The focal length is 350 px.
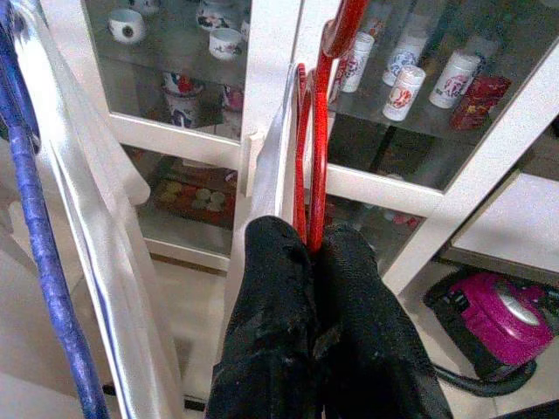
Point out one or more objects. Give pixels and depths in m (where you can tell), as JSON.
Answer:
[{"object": "red hanger", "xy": [314, 131]}, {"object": "pink appliance", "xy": [507, 319], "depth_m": 0.833}]

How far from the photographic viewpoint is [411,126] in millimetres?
589

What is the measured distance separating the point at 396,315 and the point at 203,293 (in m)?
0.923

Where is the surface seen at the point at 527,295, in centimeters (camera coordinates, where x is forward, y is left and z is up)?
(87.8, -60.9, -22.7)

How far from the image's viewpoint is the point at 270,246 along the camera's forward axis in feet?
0.249

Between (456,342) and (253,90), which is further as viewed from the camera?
(456,342)

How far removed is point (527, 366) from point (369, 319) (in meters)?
1.103

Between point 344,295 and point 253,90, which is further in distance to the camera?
point 253,90

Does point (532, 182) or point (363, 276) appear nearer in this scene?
point (363, 276)

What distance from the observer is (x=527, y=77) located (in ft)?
1.522

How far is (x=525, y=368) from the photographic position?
89.6cm

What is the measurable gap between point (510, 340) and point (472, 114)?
1.898ft

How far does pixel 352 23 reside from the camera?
66mm

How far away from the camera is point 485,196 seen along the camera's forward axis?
611 millimetres

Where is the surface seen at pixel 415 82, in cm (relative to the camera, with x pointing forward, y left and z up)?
(55.7, -21.1, 19.0)

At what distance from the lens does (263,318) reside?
0.199 feet

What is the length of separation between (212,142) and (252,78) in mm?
174

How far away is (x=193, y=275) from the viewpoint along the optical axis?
0.965m
